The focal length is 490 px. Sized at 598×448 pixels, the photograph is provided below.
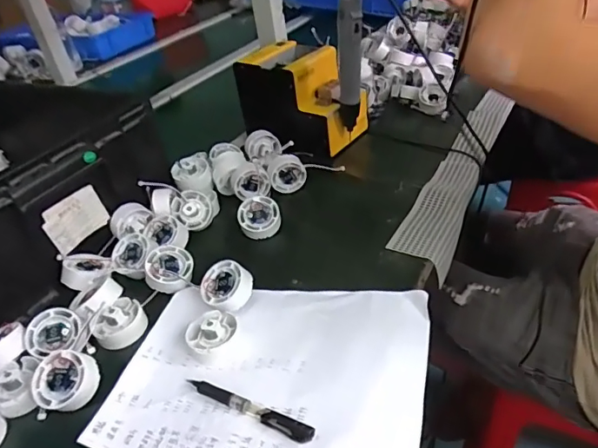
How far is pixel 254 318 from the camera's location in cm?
53.7

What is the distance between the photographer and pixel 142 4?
1.951m

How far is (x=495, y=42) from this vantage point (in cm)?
37.6

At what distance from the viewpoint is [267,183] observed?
739 mm

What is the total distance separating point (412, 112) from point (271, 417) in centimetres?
66.7

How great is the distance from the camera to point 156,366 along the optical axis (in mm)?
515

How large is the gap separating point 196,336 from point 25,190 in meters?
0.247

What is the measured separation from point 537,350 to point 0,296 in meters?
0.661

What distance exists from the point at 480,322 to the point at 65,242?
0.553 m

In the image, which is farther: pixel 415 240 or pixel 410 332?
pixel 415 240

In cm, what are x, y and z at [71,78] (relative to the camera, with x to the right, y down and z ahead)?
(-59.6, -38.4, 135.4)

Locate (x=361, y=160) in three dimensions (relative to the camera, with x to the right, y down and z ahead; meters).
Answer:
(0.104, -0.106, 0.816)

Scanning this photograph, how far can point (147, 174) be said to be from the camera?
70.9cm

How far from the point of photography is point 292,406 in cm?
44.8

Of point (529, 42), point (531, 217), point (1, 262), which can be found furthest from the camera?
point (531, 217)

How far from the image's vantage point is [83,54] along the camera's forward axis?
1.509 meters

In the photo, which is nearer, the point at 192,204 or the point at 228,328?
the point at 228,328

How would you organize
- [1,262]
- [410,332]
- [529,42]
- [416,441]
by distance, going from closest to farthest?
[529,42] < [416,441] < [410,332] < [1,262]

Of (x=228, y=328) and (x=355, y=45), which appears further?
(x=355, y=45)

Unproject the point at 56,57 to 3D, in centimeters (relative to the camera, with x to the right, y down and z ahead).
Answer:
(-62.2, -42.9, 132.6)

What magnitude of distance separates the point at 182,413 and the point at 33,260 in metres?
0.273

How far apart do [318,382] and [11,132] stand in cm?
86.9

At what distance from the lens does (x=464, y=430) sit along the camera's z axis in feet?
3.484
